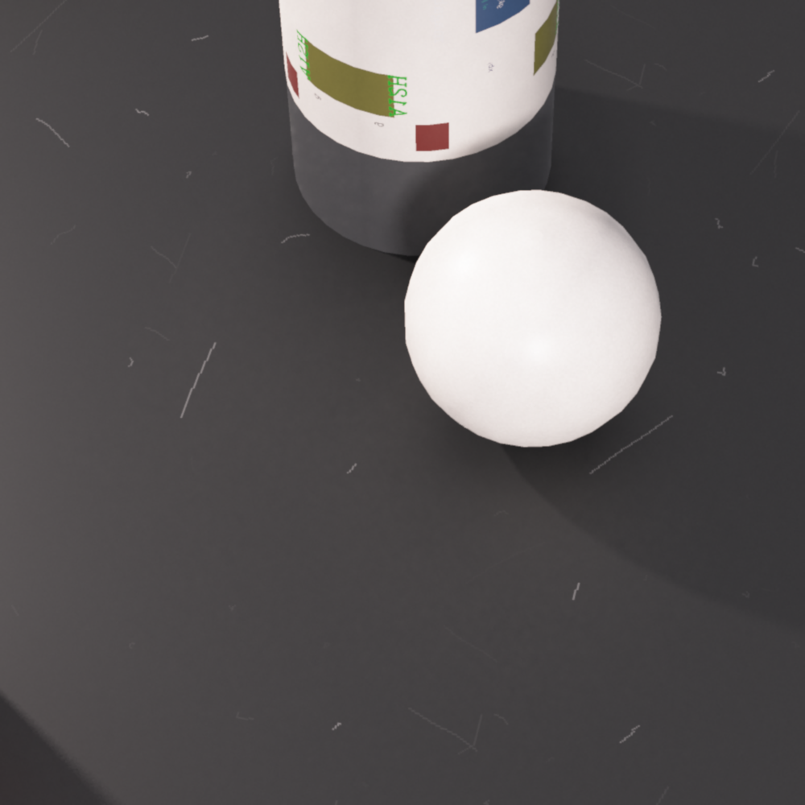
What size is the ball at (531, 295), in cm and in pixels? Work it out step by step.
Actual size ≈ 6.5 cm
Opposite edges: (528, 191), (537, 445)
Size in the image = sqrt((537 - 528)^2 + (445 - 191)^2) = 254 px
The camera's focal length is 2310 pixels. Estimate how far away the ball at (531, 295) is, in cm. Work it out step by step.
Depth = focal length * actual size / size in the image = 2310 * 6.5 / 254 = 59.1 cm
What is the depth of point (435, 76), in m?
0.599
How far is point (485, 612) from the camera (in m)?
0.588
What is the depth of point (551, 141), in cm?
66.8
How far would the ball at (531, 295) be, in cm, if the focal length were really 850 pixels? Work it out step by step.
Depth = focal length * actual size / size in the image = 850 * 6.5 / 254 = 21.8 cm
